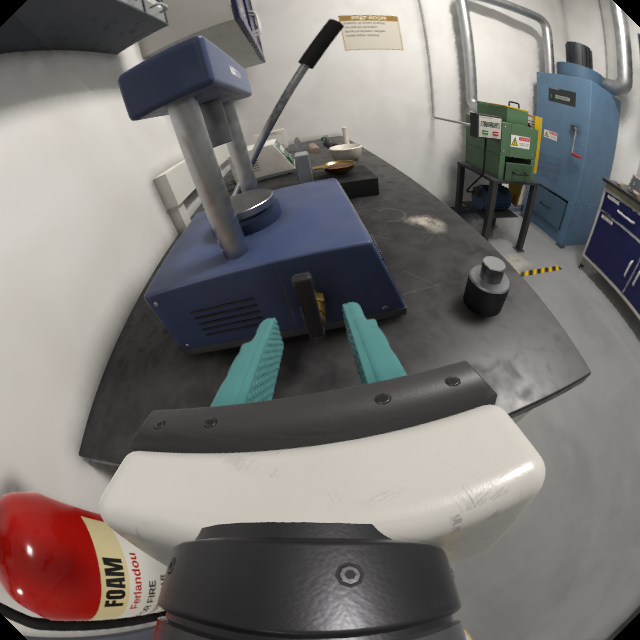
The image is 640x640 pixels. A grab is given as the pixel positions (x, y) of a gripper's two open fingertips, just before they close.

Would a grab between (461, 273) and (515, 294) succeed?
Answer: Yes

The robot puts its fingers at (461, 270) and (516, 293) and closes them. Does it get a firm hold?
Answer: Yes

